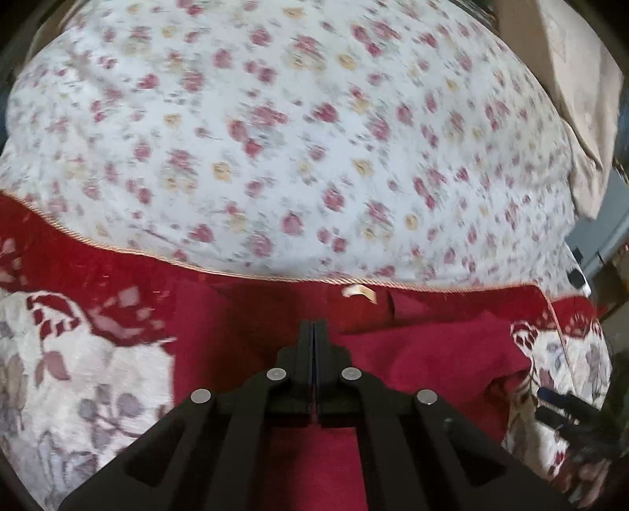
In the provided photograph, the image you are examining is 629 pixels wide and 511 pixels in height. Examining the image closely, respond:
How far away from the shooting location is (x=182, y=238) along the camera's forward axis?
27.5 centimetres

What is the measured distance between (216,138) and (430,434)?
0.316 metres

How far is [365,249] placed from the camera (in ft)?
1.066

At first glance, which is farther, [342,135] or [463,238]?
[463,238]

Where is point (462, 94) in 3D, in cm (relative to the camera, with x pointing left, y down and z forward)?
(-23.6, -27.0, 26.1)

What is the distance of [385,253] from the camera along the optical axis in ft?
1.096

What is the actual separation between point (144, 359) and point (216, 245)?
0.540 feet

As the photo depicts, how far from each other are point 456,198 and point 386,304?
0.695 ft

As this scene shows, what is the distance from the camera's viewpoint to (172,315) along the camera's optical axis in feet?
0.769

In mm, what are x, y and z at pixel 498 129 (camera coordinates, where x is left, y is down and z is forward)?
(-340, -248, 296)

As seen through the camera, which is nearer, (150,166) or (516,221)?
(150,166)

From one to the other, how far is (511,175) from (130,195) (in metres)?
0.676

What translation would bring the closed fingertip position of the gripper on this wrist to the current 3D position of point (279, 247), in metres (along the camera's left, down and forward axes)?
(0.044, -0.055, 0.174)

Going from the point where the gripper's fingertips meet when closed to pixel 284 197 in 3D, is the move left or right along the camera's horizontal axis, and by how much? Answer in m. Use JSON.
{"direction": "left", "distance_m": 0.036}

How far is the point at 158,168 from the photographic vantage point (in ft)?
0.776

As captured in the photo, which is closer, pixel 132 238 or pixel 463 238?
pixel 132 238

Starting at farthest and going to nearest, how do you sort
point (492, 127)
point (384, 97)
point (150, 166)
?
point (492, 127) > point (384, 97) > point (150, 166)

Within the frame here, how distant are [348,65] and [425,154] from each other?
0.554ft

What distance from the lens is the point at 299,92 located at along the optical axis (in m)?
0.238

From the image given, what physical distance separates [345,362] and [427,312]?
0.294 metres

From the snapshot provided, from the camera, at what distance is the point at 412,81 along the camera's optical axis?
24.9cm

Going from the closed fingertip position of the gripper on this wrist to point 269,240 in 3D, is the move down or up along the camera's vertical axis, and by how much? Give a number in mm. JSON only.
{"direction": "up", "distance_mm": 63}

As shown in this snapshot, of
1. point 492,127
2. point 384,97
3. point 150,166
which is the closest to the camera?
point 150,166

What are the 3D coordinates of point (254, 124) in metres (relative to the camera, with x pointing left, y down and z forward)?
(0.071, -0.164, 0.247)

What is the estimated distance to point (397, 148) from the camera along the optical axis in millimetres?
291

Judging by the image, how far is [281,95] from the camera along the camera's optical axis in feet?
0.780

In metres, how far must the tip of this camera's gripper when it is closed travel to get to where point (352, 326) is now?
0.161
